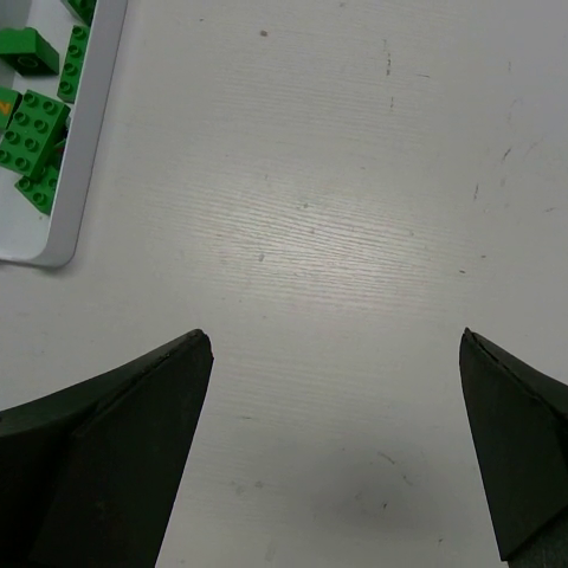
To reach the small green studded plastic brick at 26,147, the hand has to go left.
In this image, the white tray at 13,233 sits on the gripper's left.
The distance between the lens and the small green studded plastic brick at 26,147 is 0.35m.
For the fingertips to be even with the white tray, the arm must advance 0.19m.
